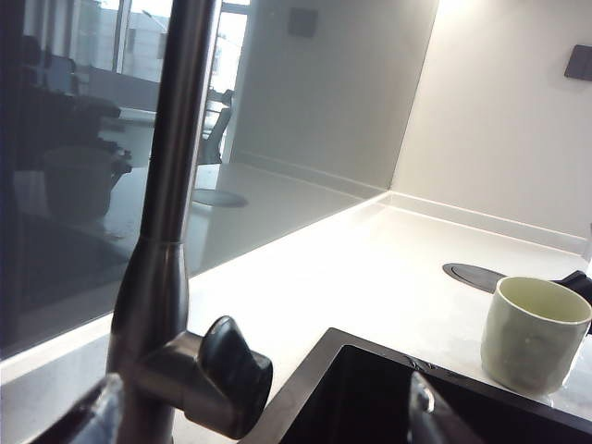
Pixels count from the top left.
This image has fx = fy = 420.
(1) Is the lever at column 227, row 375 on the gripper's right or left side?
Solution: left
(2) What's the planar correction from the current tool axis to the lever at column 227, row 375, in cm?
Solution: 2.3 to the left, then 6.0 down
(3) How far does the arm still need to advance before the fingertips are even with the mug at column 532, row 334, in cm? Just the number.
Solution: 24.4
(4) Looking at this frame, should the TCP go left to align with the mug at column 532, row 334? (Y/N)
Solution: N
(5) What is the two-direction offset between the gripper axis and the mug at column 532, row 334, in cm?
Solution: 22.9 to the right, then 21.5 down
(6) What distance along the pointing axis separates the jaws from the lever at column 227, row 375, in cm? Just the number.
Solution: 5.7
